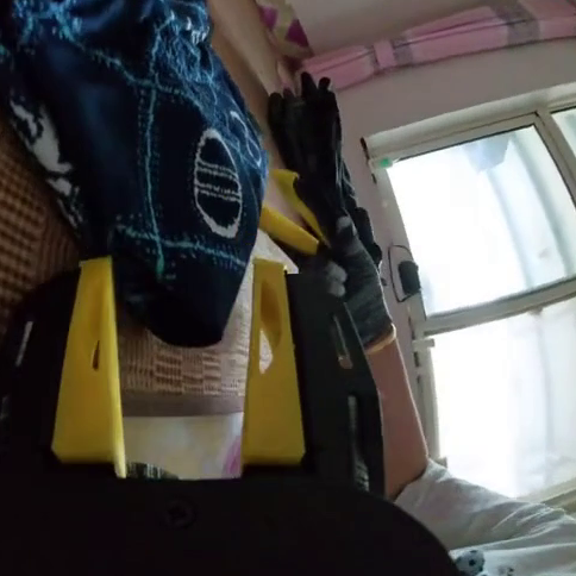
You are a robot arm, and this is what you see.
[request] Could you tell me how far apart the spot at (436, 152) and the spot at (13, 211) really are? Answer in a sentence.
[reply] Going straight from the spot at (436, 152) to the spot at (13, 211) covers 2.45 metres.
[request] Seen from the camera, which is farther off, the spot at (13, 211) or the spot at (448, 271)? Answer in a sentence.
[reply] For the spot at (13, 211) versus the spot at (448, 271), the deeper object is the spot at (448, 271).
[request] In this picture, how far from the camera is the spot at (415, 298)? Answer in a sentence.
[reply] Relative to the camera, the spot at (415, 298) sits at a depth of 1.86 metres.
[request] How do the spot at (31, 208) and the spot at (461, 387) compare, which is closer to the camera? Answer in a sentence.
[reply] In the depth comparison of the spot at (31, 208) and the spot at (461, 387), the closer one is the spot at (31, 208).
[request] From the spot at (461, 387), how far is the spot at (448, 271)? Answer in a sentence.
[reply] The vector from the spot at (461, 387) to the spot at (448, 271) has a length of 0.64 metres.
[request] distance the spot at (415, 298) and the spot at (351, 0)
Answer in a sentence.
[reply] Between the spot at (415, 298) and the spot at (351, 0), the distance is 2.04 metres.
